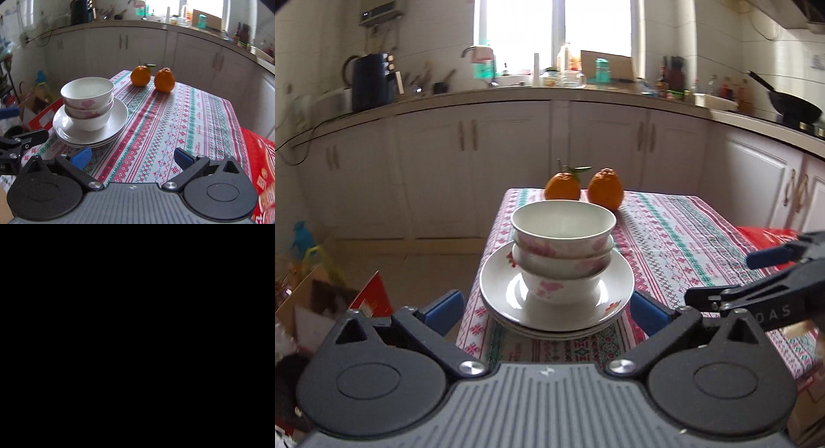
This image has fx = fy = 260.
### The stacked bowls @ (563, 248) closer than 39 cm to the lens? Yes or no?
yes

### Which is nearest the camera out of the spot at (510, 61) and the plates @ (557, 302)? Use a full sentence.
The nearer to the camera, of the spot at (510, 61) and the plates @ (557, 302), is the plates @ (557, 302).

### Is the spot at (452, 85) at a shallower depth than the spot at (743, 250)? Yes or no?
no

